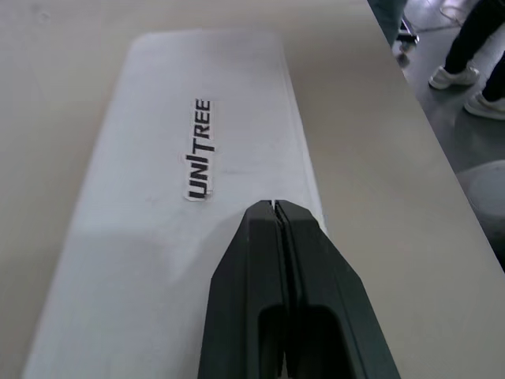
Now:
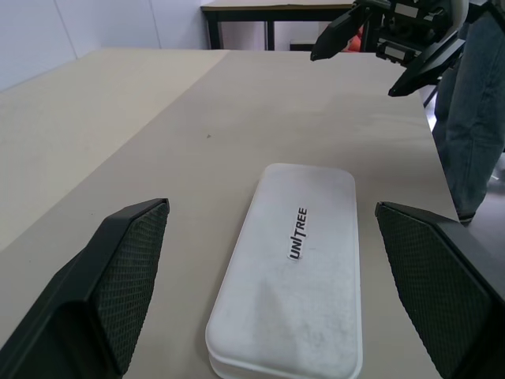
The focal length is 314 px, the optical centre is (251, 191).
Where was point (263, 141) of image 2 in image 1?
[129, 8]
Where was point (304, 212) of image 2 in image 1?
[205, 106]
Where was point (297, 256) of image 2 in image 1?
[203, 192]
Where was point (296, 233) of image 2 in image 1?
[195, 147]
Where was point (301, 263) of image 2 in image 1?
[212, 203]
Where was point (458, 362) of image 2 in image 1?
on the gripper
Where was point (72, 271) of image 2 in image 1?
on the gripper
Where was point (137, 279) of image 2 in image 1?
on the gripper
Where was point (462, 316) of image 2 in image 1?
on the gripper
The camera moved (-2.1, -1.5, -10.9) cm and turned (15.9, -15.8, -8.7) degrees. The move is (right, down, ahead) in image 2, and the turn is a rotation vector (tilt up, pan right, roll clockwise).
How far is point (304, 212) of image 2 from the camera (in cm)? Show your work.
Same point in image 1: (205, 106)
Lens distortion: small
Corrected for the turn = (205, 106) rotated by (-15.9, 15.8, 8.7) degrees = (299, 196)
Disparity in y = 196 - 212 = -16 px
Pixels from centre = 196 - 191 = 5 px
Depth = (focal length * move down - pixels from centre * move ahead) / disparity = (314 * (-1.5) - 5 * (-10.9)) / (-16) = (-471 - (-54.5)) / (-16) = -416.5 / (-16) = 26.0 cm
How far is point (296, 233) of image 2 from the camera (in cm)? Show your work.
Same point in image 1: (195, 147)
Lens distortion: small
Corrected for the turn = (195, 147) rotated by (-15.9, 15.8, 8.7) degrees = (283, 234)
Disparity in x = 283 - 296 = -13 px
Pixels from centre = 283 - 251 = 32 px
Depth = (focal length * move right - pixels from centre * move ahead) / disparity = (314 * (-2.1) - 32 * (-10.9)) / (-13) = (-659.4 - (-348.8)) / (-13) = -310.6 / (-13) = 23.9 cm
